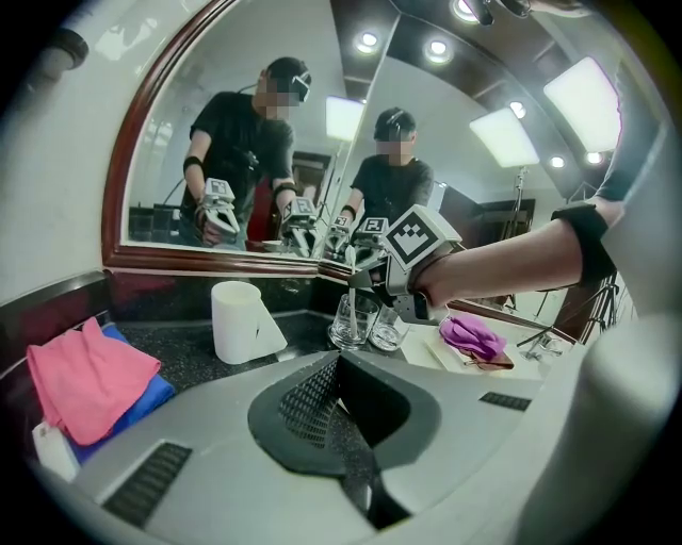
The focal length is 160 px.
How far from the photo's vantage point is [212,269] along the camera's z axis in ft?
0.704

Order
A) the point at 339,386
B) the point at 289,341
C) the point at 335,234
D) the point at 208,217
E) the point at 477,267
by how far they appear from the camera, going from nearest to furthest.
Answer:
the point at 339,386 → the point at 477,267 → the point at 208,217 → the point at 289,341 → the point at 335,234

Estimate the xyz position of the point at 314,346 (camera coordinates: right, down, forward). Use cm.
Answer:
(-4.2, 14.5, 27.8)

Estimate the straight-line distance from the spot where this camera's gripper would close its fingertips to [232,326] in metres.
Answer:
0.151

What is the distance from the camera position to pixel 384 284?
0.810 feet

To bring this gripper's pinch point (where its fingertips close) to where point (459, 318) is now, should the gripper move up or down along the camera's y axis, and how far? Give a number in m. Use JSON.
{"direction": "down", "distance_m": 0.071}

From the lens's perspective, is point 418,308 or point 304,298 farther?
point 304,298

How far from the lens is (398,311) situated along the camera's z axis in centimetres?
23.1

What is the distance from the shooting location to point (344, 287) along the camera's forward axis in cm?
37.4

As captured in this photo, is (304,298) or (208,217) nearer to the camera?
(208,217)

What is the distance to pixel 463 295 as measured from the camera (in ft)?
0.576

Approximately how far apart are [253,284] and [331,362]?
239 mm

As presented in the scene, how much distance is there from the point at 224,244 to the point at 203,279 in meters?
0.066

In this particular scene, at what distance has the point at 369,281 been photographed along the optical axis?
26.1cm

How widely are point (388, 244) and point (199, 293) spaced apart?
0.302m

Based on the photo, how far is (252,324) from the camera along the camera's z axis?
0.189 meters

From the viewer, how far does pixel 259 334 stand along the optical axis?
20.2 centimetres

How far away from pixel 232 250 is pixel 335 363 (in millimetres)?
238

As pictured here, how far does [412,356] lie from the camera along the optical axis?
0.317m

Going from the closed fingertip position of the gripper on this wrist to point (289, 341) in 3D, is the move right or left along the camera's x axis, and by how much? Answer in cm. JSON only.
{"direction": "left", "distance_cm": 9.5}

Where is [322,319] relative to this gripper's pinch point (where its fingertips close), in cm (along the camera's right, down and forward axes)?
(-4.4, 7.0, 26.3)

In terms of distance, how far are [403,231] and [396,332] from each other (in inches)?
8.80

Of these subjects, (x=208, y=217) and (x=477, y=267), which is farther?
(x=208, y=217)

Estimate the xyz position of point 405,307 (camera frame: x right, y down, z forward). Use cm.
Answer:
(9.9, 5.6, 21.8)

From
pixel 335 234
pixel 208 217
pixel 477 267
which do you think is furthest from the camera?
pixel 335 234

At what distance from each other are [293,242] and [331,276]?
117 millimetres

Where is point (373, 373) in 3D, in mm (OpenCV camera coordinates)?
(19, 54, 74)
